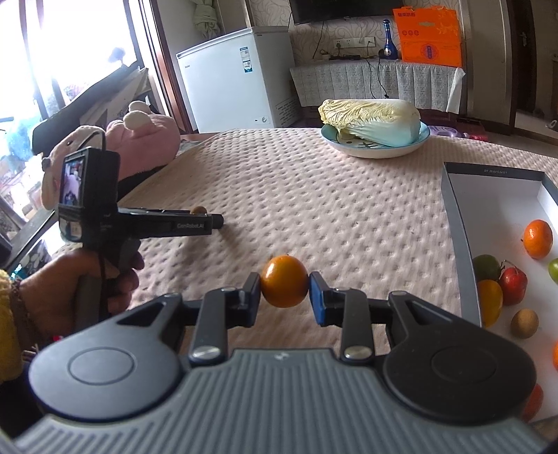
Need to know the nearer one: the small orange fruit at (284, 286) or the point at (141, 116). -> the small orange fruit at (284, 286)
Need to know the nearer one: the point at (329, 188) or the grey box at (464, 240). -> the grey box at (464, 240)
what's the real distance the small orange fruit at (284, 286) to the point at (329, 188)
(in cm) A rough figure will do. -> approximately 25 cm
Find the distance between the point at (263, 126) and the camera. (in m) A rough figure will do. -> approximately 1.92 m
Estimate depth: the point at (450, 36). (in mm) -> approximately 1015 mm
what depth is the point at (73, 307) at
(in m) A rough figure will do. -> approximately 0.16 m
